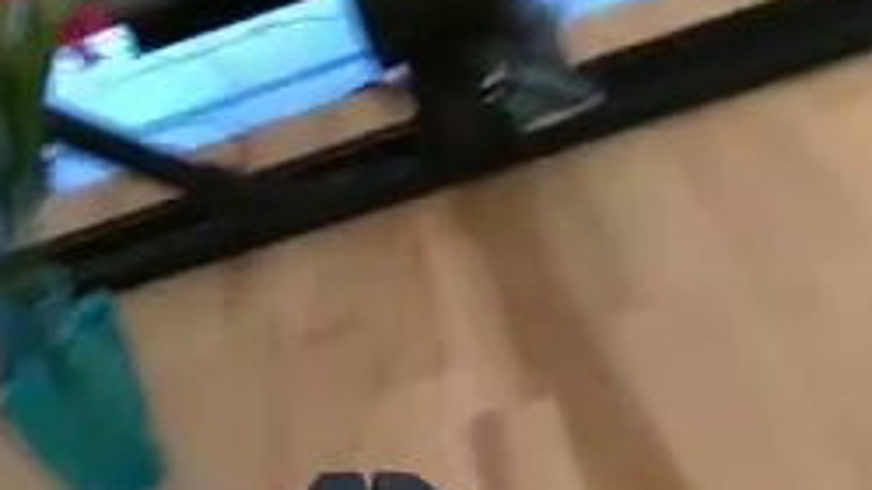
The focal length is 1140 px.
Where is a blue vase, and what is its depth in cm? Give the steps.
Pixel: (68, 390)
Edge pixels: (2, 415), (136, 376)
Size in the image = √((136 - 2)² + (415 - 376)²) = 140 px
Real size ≈ 6.7 cm
Depth = focal length · real size / size in the image = 1140 · 6.7 / 140 = 54.6 cm
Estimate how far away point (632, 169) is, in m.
0.677
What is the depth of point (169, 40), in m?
1.088
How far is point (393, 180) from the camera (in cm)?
73.5
